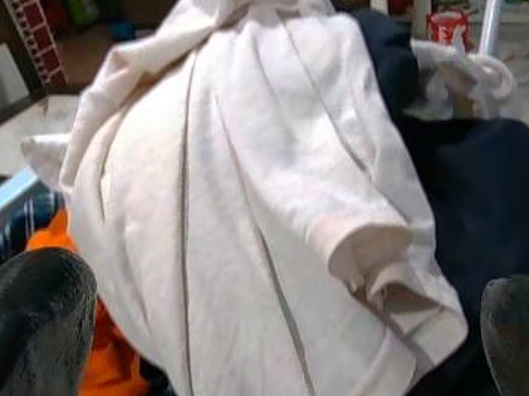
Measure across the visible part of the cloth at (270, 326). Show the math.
Actual size ≈ 11.0 cm
Edges: (171, 380), (434, 239)
Size in pixels = sqrt((434 - 171)^2 + (380 - 239)^2) = 298 px
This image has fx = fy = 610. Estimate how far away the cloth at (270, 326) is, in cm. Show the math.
Depth = focal length * actual size / size in pixels = 610 * 11.0 / 298 = 22.5 cm
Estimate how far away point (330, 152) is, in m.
0.239
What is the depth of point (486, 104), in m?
0.337
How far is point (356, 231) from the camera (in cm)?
20.1
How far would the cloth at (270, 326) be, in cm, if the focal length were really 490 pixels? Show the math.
Depth = focal length * actual size / size in pixels = 490 * 11.0 / 298 = 18.1 cm
